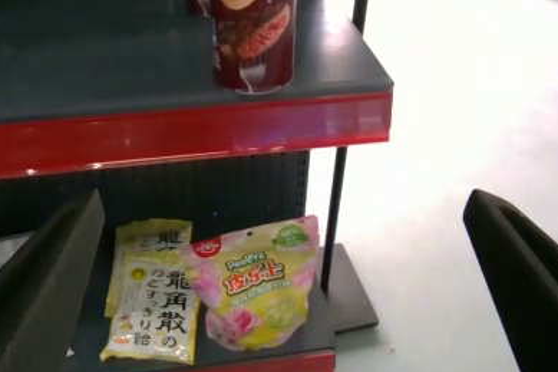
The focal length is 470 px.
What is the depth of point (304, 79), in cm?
38.1
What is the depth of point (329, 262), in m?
1.243
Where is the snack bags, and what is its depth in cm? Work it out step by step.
Position in the image: (217, 287)
Opposite edges: (202, 302), (315, 274)
Size in pixels = √((315 - 202)² + (302 - 274)²) = 116 px
Physical size ≈ 15.4 cm
Distance from the camera = focal length × physical size / size in pixels = 470 × 15.4 / 116 = 62.4 cm
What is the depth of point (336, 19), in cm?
47.1
